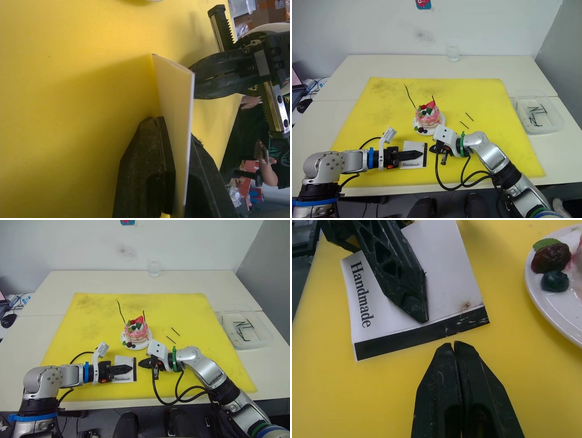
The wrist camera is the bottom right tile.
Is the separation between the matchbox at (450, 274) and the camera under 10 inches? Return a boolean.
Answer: true
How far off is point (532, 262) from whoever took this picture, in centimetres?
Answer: about 11.9 centimetres
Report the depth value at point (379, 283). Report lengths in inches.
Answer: about 4.4 inches
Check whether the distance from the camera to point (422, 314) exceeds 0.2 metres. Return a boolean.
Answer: false
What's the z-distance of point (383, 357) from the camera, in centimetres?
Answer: about 10.6 centimetres
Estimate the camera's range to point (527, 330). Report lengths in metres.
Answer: about 0.107 metres
